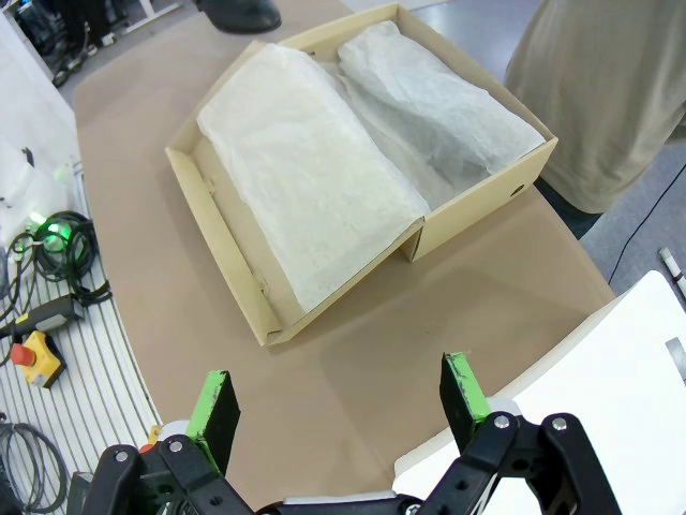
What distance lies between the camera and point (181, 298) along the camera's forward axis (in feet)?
1.562

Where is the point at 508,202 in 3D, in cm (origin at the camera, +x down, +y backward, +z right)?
(-8.7, -49.9, 22.9)

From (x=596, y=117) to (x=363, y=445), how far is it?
0.591 meters

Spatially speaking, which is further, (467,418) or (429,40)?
(429,40)

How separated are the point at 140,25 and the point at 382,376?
2.948 m

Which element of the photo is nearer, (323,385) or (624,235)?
(323,385)

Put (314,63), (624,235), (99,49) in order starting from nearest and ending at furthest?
(314,63), (624,235), (99,49)

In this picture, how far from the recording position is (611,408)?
1.053 ft

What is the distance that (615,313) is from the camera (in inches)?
11.93

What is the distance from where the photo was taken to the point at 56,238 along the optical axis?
2.053ft

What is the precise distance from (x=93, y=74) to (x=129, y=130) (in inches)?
10.79

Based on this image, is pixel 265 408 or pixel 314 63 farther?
pixel 314 63

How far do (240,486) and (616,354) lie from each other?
0.432 metres

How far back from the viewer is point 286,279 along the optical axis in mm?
461

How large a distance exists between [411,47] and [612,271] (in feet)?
4.425

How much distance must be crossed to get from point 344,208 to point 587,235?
55.45 inches

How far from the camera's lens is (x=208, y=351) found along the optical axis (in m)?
0.450

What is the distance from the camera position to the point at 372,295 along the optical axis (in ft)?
1.528

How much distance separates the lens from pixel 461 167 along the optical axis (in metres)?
0.471

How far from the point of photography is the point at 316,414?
0.420 metres

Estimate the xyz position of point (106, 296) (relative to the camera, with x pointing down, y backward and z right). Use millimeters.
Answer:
(58, -627, -440)

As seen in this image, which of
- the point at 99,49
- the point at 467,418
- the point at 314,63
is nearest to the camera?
the point at 467,418

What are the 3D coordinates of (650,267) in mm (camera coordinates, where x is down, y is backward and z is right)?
(10, -1321, 1343)
